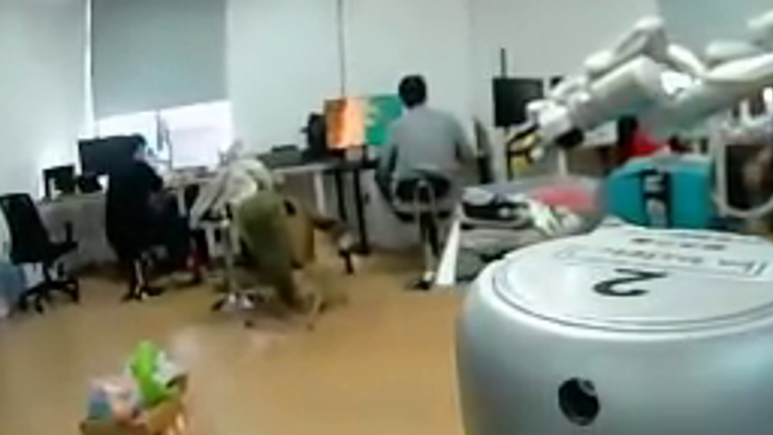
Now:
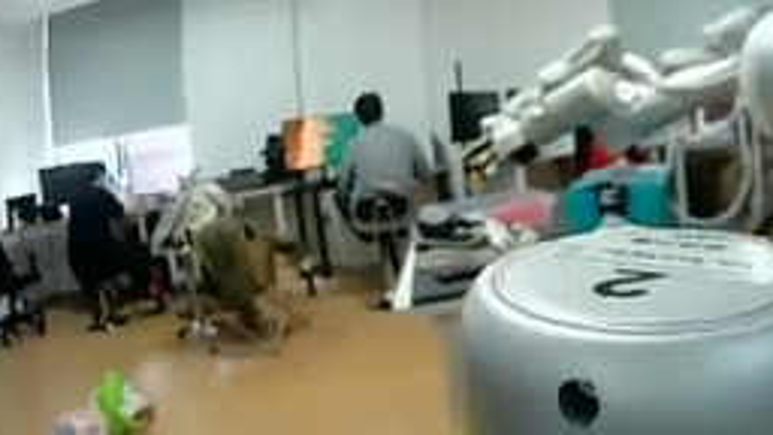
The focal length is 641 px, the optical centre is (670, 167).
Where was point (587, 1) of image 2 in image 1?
out of view
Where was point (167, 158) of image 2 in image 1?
[208, 133]
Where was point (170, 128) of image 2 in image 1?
[212, 104]
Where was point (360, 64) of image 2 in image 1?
[406, 47]
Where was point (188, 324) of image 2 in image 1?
[224, 297]
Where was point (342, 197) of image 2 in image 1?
[383, 178]
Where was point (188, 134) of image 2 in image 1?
[230, 110]
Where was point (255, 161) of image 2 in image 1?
[296, 139]
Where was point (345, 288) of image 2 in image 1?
[383, 267]
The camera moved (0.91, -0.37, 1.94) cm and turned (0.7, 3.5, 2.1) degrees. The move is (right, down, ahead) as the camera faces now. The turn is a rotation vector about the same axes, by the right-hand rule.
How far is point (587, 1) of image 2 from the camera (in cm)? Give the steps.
Match in image 1: out of view, so can't triangulate
Depth by eye ≈ 479.9 cm
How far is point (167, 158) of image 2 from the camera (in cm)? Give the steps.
Match in image 1: (208, 133)
Lens distortion: too large to triangulate
Depth by eye ≈ 383.0 cm
